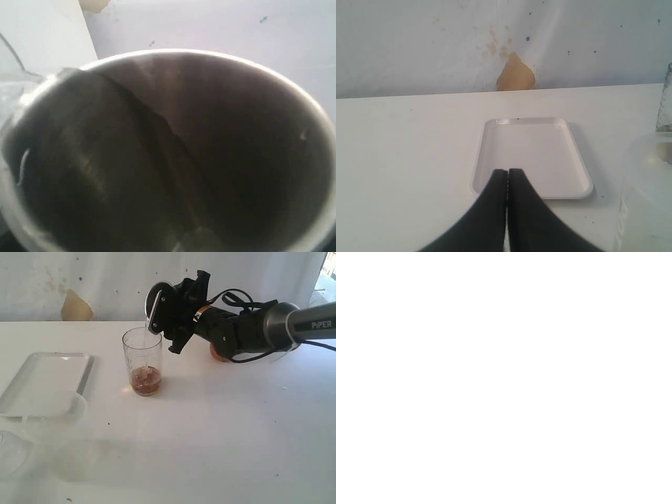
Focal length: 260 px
Given point (234, 12) and point (116, 42), return the one closer to the camera.
A: point (234, 12)
B: point (116, 42)
A

How far is point (244, 49) from me, looking through this camera?
A: 19.1 cm
B: 40.9 cm
B

Is the separation between point (90, 32) and the camera under 40 cm?
A: Yes
B: No
B

Looking at this photo, what's the depth of point (65, 41)?
A: 94.5 cm
B: 38.4 cm
C: 60.3 cm
B

How far from the camera would you say point (40, 24) is?
A: 6.1 cm
B: 34.9 cm
C: 19.5 cm
D: 10.9 cm
B

Give the depth of point (21, 42) relative to the camera.
A: 31.0 cm
B: 54.1 cm
A

